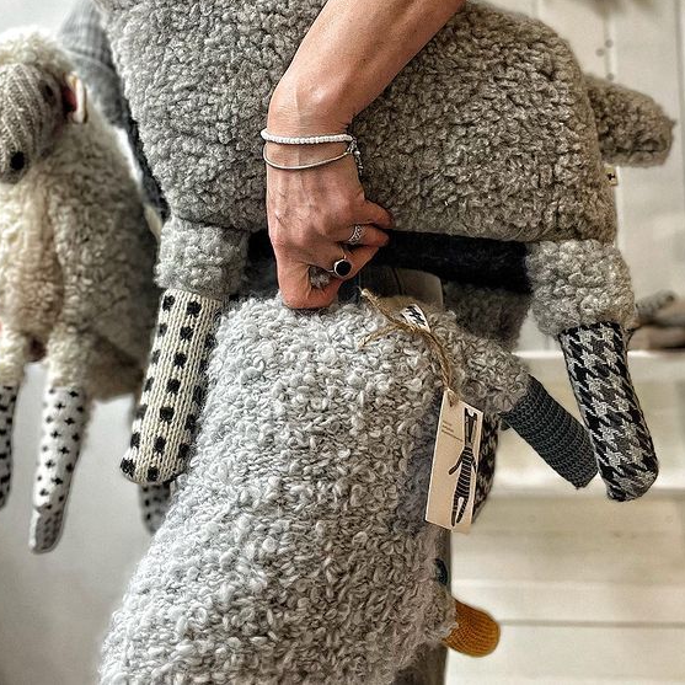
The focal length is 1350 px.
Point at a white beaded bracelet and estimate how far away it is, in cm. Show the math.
Pixel: (305, 139)
Endpoints: (261, 137), (354, 140)
Size in the image = √((354 - 261)² + (140 - 137)²) = 93 px
True size ≈ 6.2 cm
Depth = focal length × true size / size in the image = 1350 × 6.2 / 93 = 90.0 cm
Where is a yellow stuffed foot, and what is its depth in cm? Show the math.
Pixel: (472, 632)
Endpoints: (455, 600), (490, 652)
Size in the image = √((490 - 455)² + (652 - 600)²) = 63 px
True size ≈ 4.7 cm
Depth = focal length × true size / size in the image = 1350 × 4.7 / 63 = 100.7 cm
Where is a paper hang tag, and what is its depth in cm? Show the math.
Pixel: (454, 466)
Endpoints: (449, 529), (460, 401)
Size in the image = √((460 - 449)² + (529 - 401)²) = 128 px
True size ≈ 8.5 cm
Depth = focal length × true size / size in the image = 1350 × 8.5 / 128 = 89.6 cm
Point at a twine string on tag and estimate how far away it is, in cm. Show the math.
Pixel: (415, 333)
Endpoints: (362, 293), (459, 396)
Size in the image = √((459 - 362)² + (396 - 293)²) = 141 px
True size ≈ 9.5 cm
Depth = focal length × true size / size in the image = 1350 × 9.5 / 141 = 91.0 cm
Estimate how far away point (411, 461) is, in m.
0.893
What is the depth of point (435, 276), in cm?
100.9
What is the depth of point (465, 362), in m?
0.910
